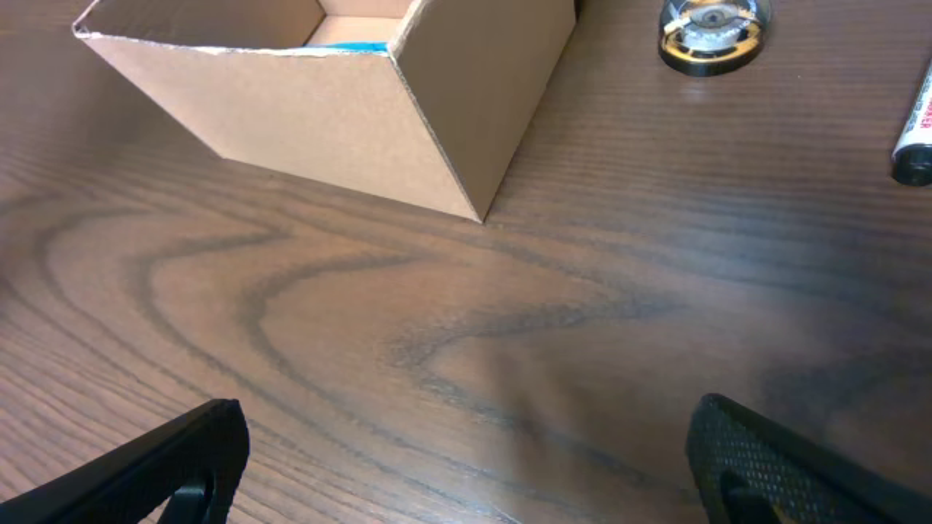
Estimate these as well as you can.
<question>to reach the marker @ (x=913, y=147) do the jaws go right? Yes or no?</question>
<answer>Yes.</answer>
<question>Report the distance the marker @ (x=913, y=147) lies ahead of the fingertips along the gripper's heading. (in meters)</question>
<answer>About 0.096 m.</answer>
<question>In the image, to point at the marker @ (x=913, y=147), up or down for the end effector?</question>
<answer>Up.</answer>
